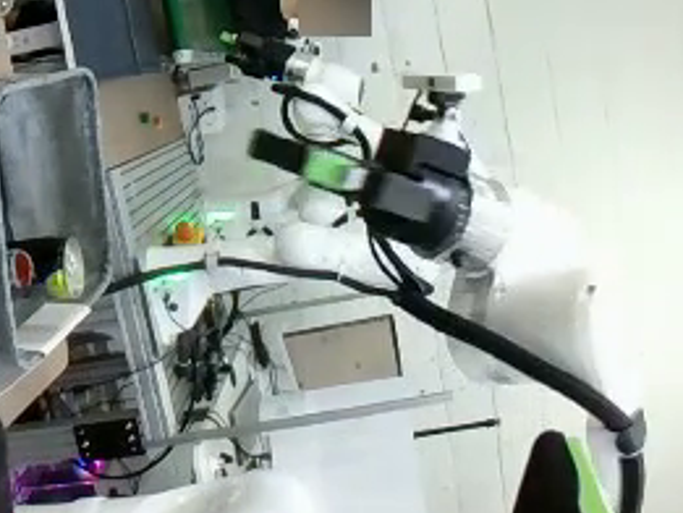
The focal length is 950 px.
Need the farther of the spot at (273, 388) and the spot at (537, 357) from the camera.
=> the spot at (273, 388)
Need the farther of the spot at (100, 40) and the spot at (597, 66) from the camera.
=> the spot at (597, 66)
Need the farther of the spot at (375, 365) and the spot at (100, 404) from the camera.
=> the spot at (375, 365)
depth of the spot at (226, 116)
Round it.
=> 2.6 metres
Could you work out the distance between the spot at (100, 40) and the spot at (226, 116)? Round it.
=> 0.9 metres
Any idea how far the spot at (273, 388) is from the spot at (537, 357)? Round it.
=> 1.7 metres
